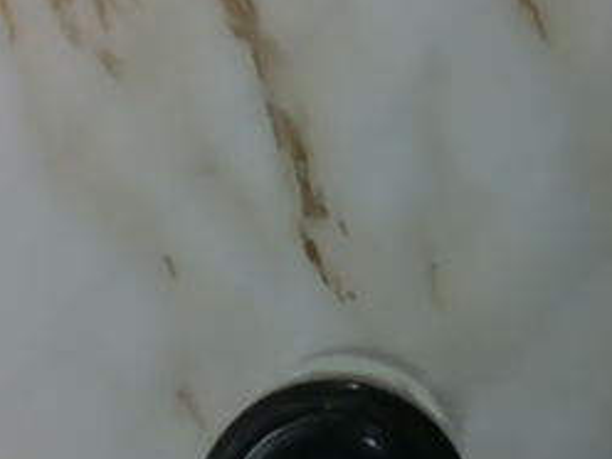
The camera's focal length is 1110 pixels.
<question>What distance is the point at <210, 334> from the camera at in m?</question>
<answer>Roughly 0.357 m</answer>
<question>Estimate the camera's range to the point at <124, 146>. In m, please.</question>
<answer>Roughly 0.362 m</answer>
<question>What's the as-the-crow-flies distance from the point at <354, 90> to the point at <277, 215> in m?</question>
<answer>Roughly 0.047 m</answer>
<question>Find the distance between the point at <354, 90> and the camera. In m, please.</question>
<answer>Roughly 0.357 m</answer>
